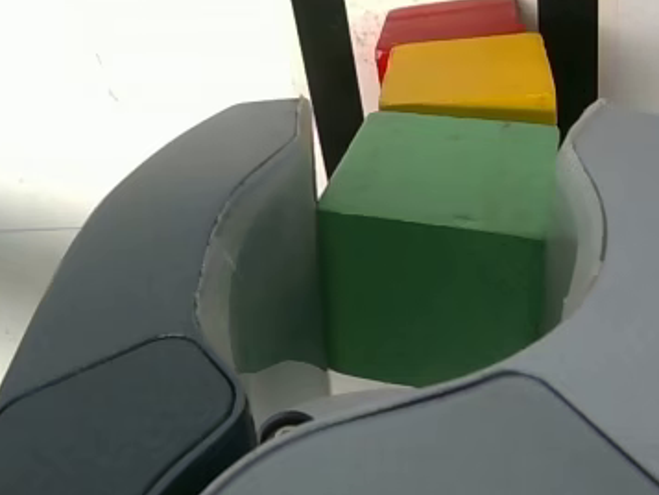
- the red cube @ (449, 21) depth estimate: 8 inches
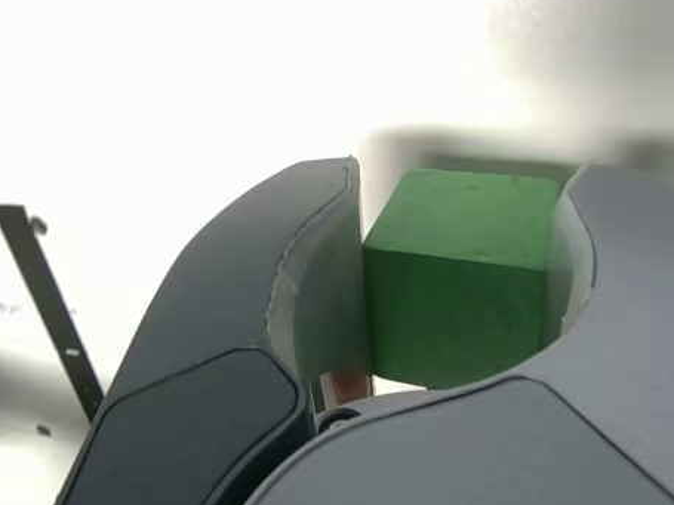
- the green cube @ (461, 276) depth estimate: 5 inches
